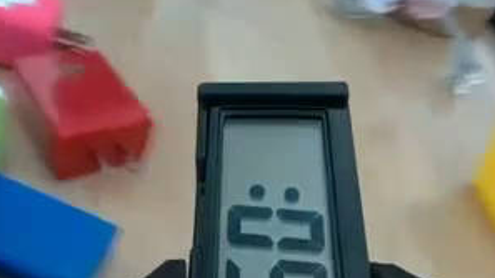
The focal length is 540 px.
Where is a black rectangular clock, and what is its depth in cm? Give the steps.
Location: (279, 272)
Endpoints: (195, 227), (362, 227)
Apparent size = 362 - 195 = 167 px
Real size ≈ 3.3 cm
Depth = focal length * real size / apparent size = 540 * 3.3 / 167 = 10.7 cm
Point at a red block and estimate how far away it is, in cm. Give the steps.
Location: (90, 119)
Endpoints: (28, 123), (134, 95)
Apparent size = sqrt((134 - 28)^2 + (123 - 95)^2) = 110 px
Real size ≈ 4.9 cm
Depth = focal length * real size / apparent size = 540 * 4.9 / 110 = 24.1 cm
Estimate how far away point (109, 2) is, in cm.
35.4
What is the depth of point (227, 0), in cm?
40.7
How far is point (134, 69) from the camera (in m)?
0.311
